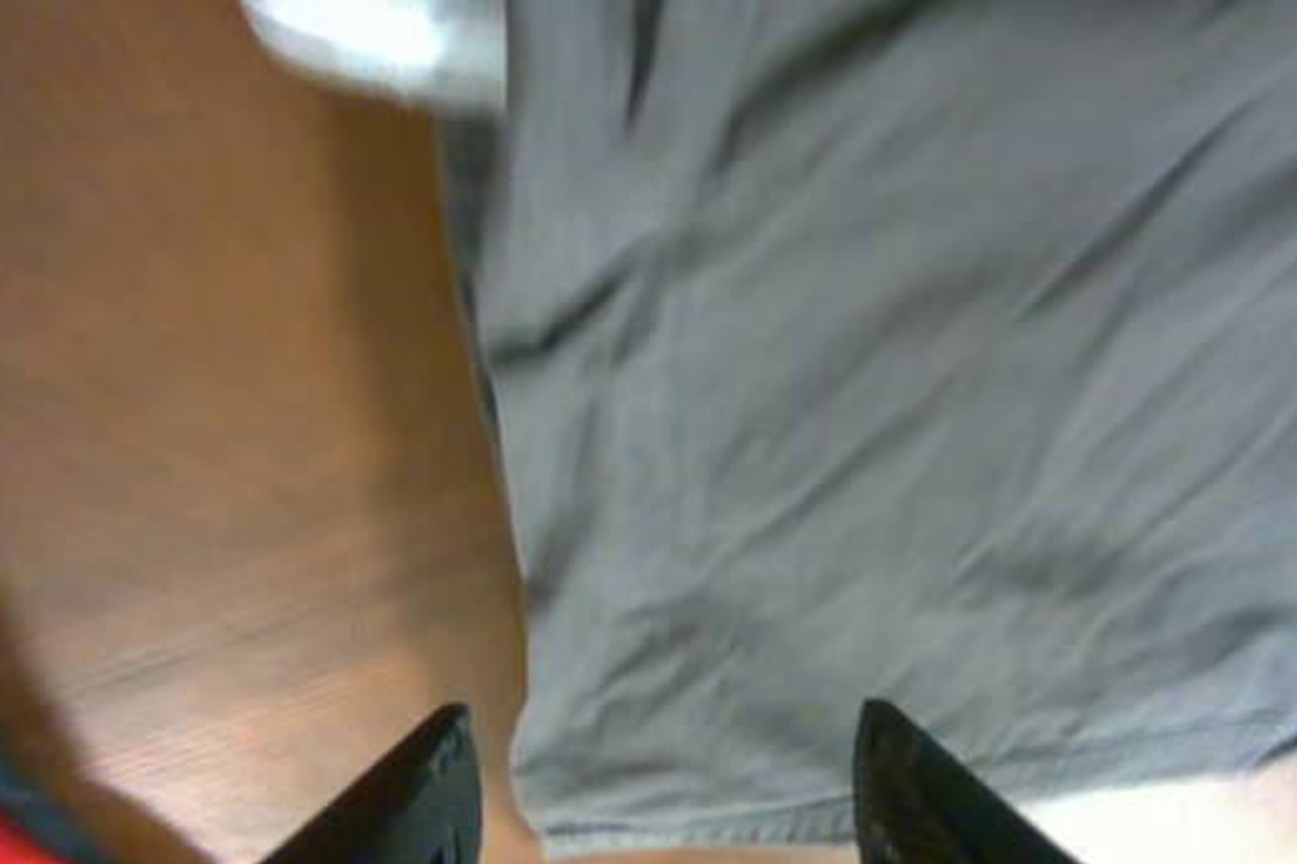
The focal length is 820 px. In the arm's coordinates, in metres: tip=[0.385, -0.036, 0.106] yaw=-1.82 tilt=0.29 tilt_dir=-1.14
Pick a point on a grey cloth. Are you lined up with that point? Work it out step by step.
Grey cloth: at (980, 278)
Going straight down, the gripper lands at: (560, 463)
Gap right in the picture ≈ 0.115 m
Gap up in the picture ≈ 0.046 m
Picture right, in the arm's axes = (cos(yaw), sin(yaw)) = (cos(-1.82), sin(-1.82)) = (-0.247, -0.969)
Picture up, in the arm's axes = (-sin(yaw), cos(yaw)) = (0.969, -0.247)
Move = gap right × picture right + gap up × picture up = 0.115 × (-0.247, -0.969) + 0.046 × (0.969, -0.247) = (0.016, -0.123) m
Target = tip + move = (0.385, -0.036) + (0.016, -0.123) = (0.401, -0.159) m
Distance to move = √(0.016² + (-0.123)²) = 0.124 m
Lined up (within 0.02 m)? 0.124 ≥ 0.02, so no
